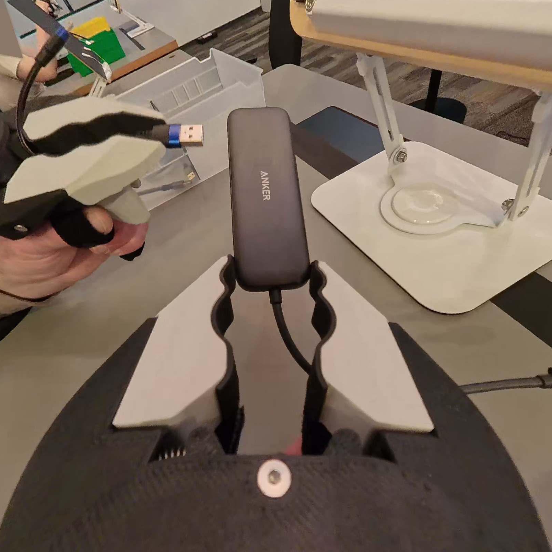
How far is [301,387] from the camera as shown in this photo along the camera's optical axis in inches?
8.86

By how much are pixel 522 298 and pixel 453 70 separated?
0.18m

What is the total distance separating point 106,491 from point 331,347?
6.0 cm

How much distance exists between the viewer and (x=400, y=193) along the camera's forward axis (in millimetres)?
314

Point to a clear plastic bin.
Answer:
[193,84]

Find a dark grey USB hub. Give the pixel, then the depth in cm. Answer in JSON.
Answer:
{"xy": [268, 195], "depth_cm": 15.7}

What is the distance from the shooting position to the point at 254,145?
0.17 metres

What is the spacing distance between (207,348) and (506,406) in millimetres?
217

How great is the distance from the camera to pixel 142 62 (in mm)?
1513

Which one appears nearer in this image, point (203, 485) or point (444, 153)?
point (203, 485)

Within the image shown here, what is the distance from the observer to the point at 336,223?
32.2cm

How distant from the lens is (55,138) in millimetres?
167

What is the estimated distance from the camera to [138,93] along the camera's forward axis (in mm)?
500

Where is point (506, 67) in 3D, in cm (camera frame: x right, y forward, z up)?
(11.4, 14.4, 10.2)

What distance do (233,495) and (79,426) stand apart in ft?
0.13

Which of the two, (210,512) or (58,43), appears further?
(58,43)

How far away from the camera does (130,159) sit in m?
0.15

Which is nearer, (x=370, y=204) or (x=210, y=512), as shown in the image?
(x=210, y=512)

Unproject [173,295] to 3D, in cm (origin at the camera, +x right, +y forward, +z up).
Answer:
(-12.1, 32.3, -2.5)
